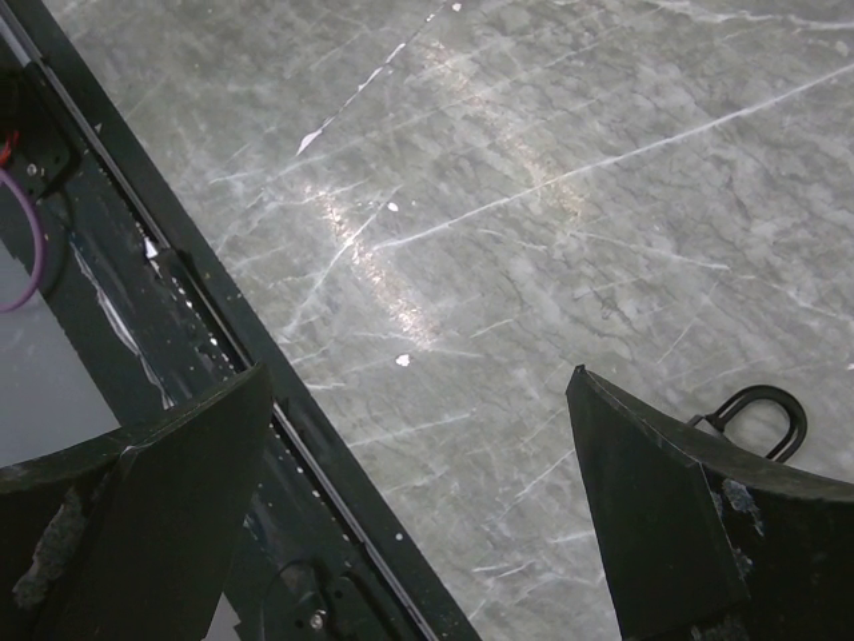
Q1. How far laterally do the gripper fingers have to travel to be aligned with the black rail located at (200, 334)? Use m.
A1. 0.182 m left

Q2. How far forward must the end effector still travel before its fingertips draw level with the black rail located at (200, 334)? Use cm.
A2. roughly 17.1 cm

